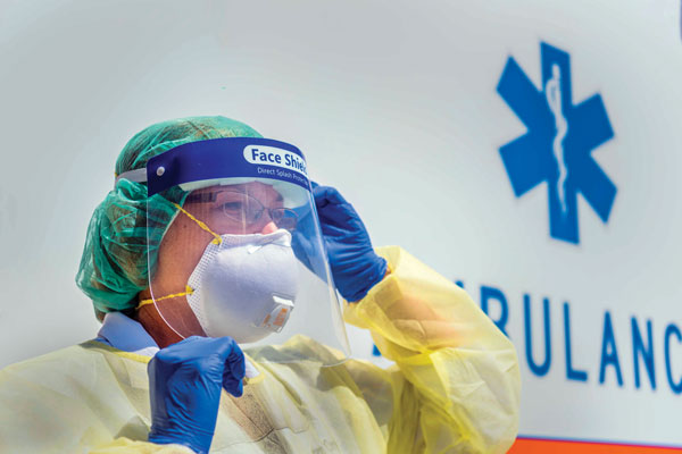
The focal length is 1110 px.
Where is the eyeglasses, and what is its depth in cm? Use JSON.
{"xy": [246, 208], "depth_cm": 115.4}
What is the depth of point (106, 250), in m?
1.20
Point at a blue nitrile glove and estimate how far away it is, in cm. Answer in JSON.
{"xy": [347, 245], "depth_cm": 134.1}
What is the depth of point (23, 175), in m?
1.28
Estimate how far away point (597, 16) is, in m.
1.90
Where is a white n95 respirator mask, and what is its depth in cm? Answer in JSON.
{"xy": [244, 286], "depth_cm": 112.7}
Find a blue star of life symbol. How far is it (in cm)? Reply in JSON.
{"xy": [556, 143], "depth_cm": 178.0}
